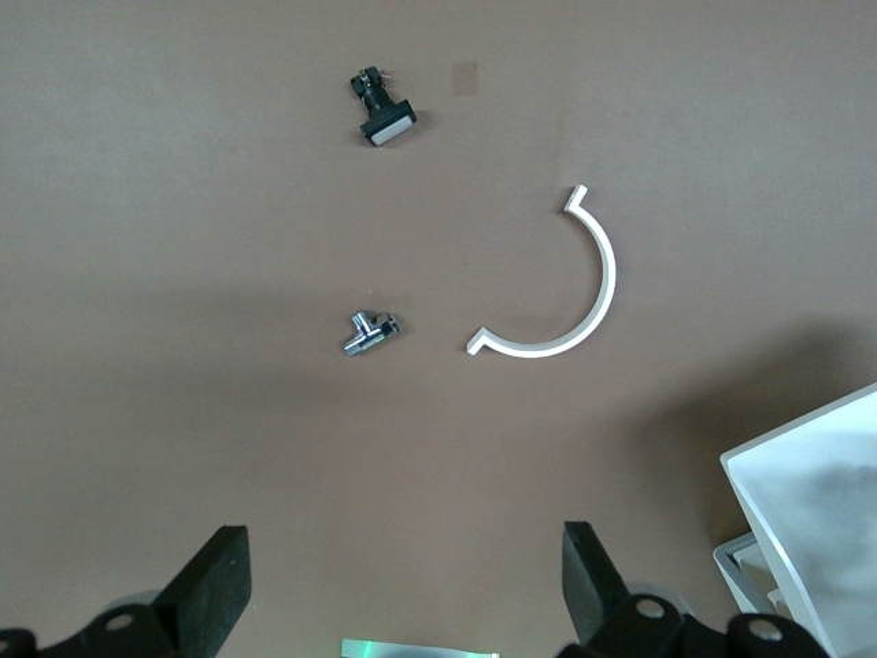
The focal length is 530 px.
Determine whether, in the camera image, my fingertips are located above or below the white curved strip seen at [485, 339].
below
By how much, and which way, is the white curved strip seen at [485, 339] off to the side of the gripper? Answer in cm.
right by 5.2
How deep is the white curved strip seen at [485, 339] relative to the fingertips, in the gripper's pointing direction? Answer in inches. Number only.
14.5
